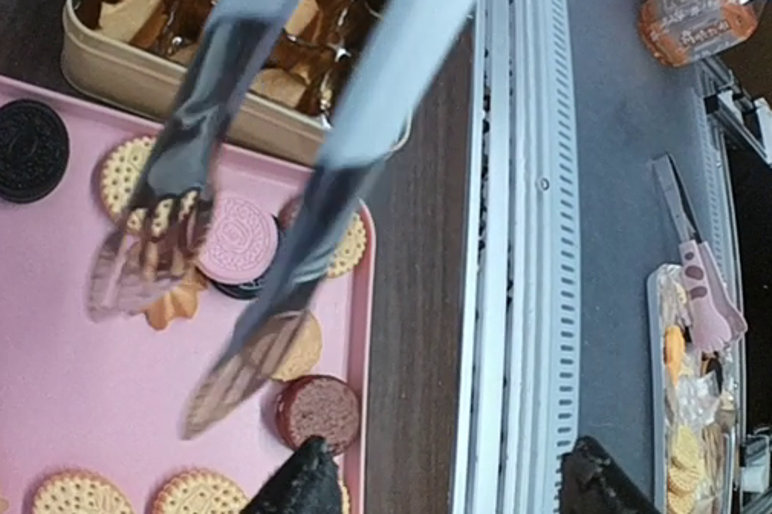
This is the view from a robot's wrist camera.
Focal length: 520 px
Give the sideways, vertical and forward/back distances from the fingertips to the tan cookie @ (77, 508).
Answer:
Move 15.9 cm left, 9.8 cm down and 2.0 cm forward.
Give the sideways, vertical and forward/back distances from the fingertips to the black cookie @ (23, 141).
Answer:
Move 18.9 cm left, 3.7 cm up and 10.4 cm forward.
Determine the left-right offset of the pink tray @ (51, 390) from the fingertips.
Answer:
Best guess: 17.4 cm left.
what depth is the pink tray @ (51, 390) at
Answer:
16.8 cm, roughly.
